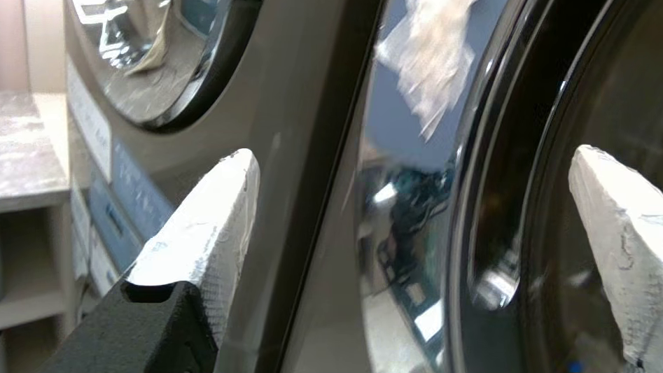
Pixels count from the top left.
farther one between the point at (204, 116) and the point at (285, 11): the point at (204, 116)
depth of the point at (246, 23): 370 millimeters
Euclidean the point at (43, 118)–the point at (204, 116): 1051 millimeters
Euclidean distance the point at (285, 11) to the point at (246, 23): 50 millimeters
lens-to-point at (10, 31) distance: 1252 millimeters
the point at (43, 118) camera depth: 1257 millimeters
the point at (145, 9) distance from lens: 537 millimeters
depth of the point at (246, 285): 453 millimeters
